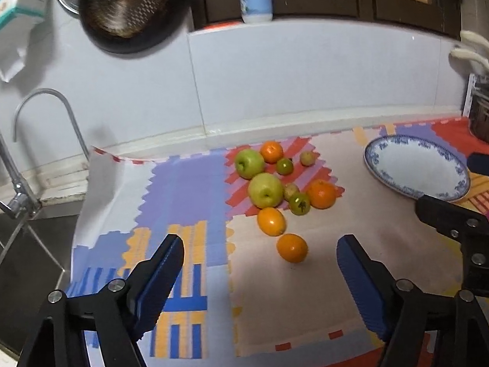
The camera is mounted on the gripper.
right or left: to end up in the horizontal centre of the frame, which way does the orange fruit @ column 321, row 193 move? Answer in JSON.
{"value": "left"}
To bring the blue-patterned plate @ column 417, row 167 to the orange fruit @ column 321, row 193, is the motion to the right or to the left in the image? Answer in JSON.
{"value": "left"}
Compared with 0.08m, is the orange fruit @ column 321, row 193 narrower? Answer in JSON.
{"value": true}
The blue-patterned plate @ column 417, row 167: which way does the green fruit @ column 248, row 161 have to move to get there, right or left? Answer in JSON.
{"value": "right"}
